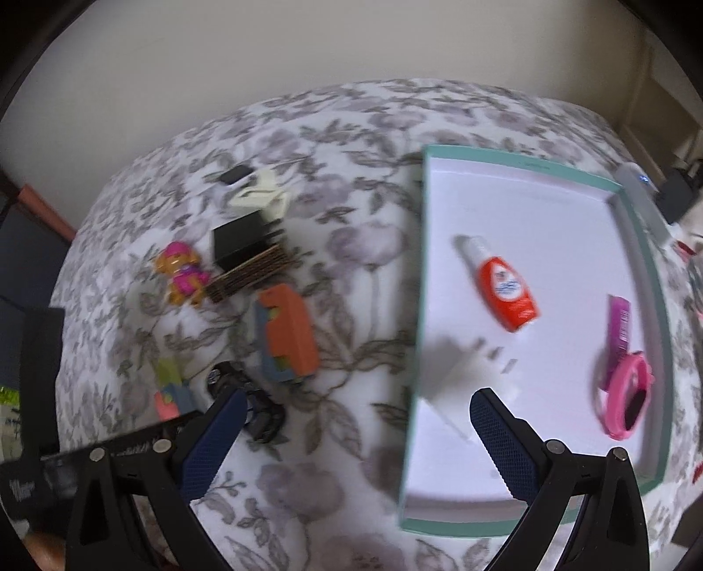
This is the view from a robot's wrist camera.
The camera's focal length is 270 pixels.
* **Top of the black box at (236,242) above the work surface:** 3 centimeters.
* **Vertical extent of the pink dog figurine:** 3 centimeters.
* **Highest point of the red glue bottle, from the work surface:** 2 centimeters.
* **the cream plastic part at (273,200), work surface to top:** 3 centimeters.
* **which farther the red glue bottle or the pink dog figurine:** The pink dog figurine.
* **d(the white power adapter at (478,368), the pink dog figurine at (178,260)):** 27 centimeters.
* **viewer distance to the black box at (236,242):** 21 centimeters.
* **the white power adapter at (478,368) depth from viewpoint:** 14 centimeters.
